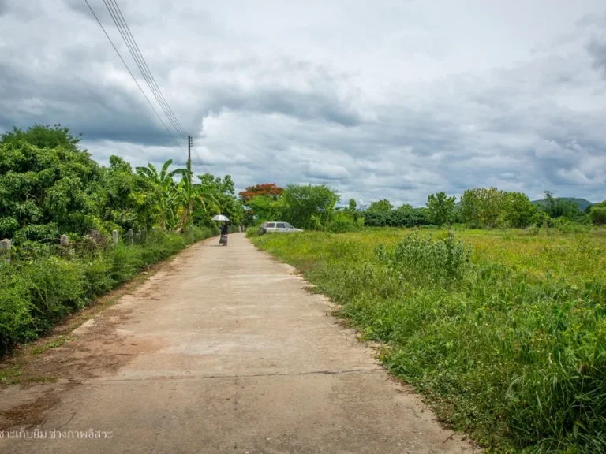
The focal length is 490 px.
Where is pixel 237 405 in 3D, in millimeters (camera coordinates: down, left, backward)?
(1621, 598, -4449)

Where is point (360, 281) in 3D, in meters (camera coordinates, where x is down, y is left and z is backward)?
(1.09, -1.16, -9.79)

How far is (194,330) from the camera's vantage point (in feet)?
24.1

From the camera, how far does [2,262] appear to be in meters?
7.23

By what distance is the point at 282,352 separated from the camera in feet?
20.1

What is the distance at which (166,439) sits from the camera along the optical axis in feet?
12.4

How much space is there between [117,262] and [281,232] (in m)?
28.1

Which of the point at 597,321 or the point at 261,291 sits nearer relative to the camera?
the point at 597,321

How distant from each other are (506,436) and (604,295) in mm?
4668

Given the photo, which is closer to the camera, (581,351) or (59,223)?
(581,351)

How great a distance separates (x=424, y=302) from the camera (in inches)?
286

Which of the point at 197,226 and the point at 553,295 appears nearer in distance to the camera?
the point at 553,295

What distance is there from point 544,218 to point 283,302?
201 feet

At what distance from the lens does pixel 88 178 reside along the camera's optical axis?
14695 millimetres

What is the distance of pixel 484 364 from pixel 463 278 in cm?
473

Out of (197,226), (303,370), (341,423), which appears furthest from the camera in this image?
(197,226)

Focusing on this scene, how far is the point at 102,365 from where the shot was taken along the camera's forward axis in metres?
5.69

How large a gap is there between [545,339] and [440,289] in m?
4.06

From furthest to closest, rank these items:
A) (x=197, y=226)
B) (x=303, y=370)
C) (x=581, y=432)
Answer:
(x=197, y=226) > (x=303, y=370) > (x=581, y=432)

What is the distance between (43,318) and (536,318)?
6.71 m

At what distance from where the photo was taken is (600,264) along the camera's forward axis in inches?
496

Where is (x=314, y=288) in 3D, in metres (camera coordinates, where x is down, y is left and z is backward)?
(1.44, -0.27, -11.39)

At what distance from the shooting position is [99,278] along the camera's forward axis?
10.3 meters
